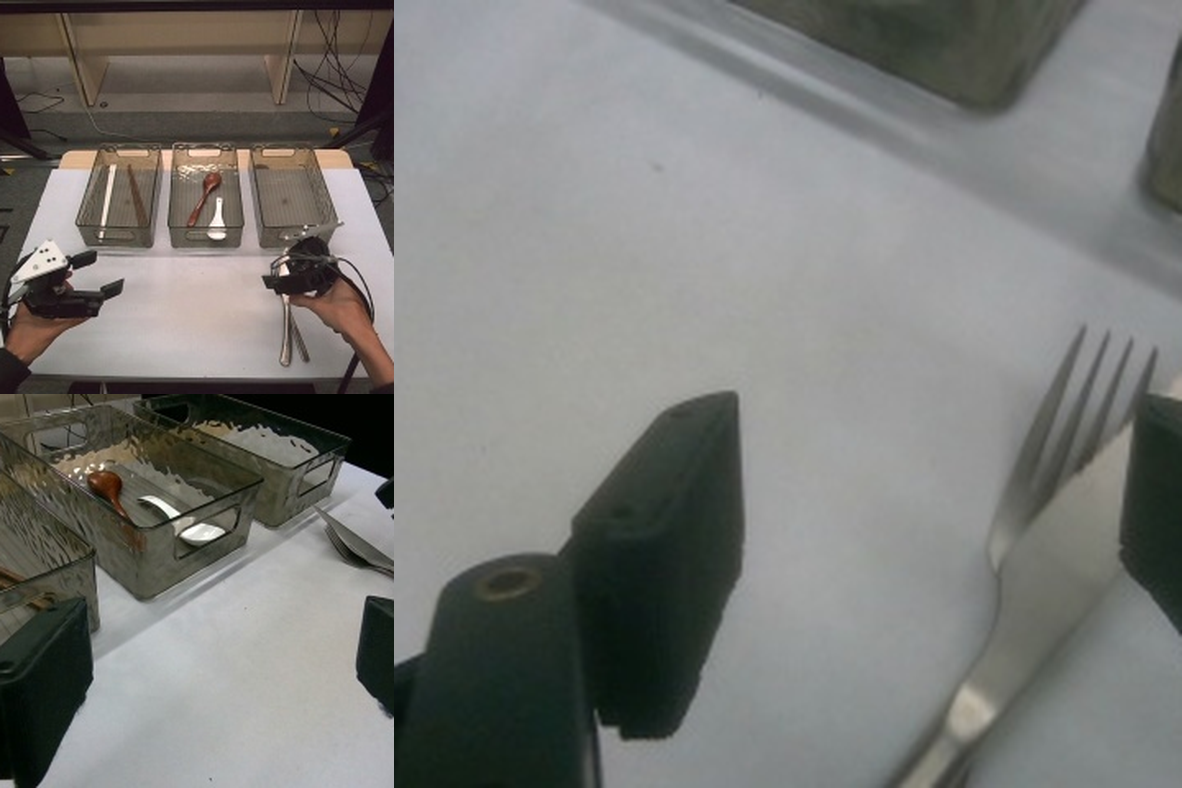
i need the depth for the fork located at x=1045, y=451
roughly 17.0 cm

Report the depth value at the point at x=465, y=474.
roughly 20.7 cm

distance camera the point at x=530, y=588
roughly 6.9 cm

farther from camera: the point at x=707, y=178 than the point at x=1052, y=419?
yes

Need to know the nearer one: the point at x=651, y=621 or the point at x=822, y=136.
the point at x=651, y=621

